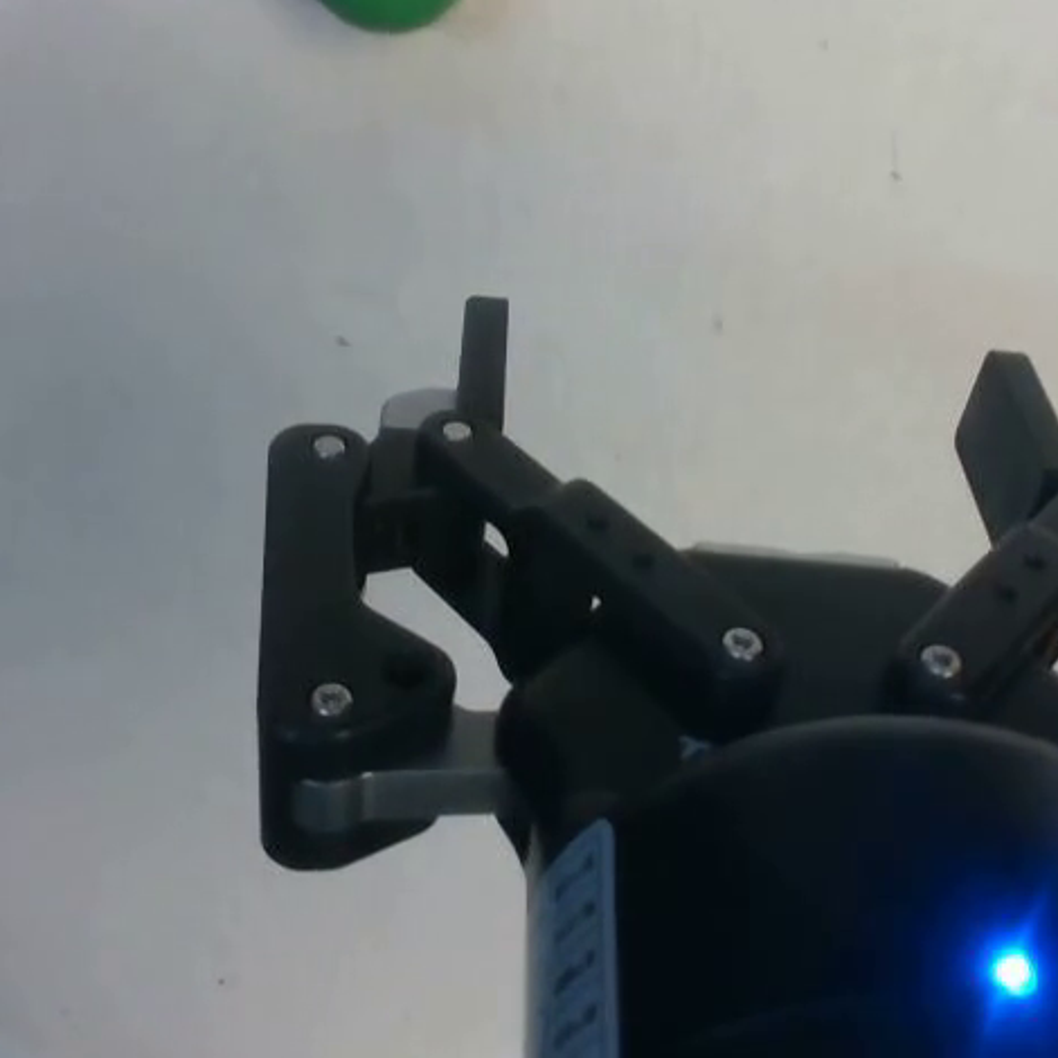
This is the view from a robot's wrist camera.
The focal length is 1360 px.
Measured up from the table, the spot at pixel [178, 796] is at 0.0 centimeters.
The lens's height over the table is 37.2 centimeters.
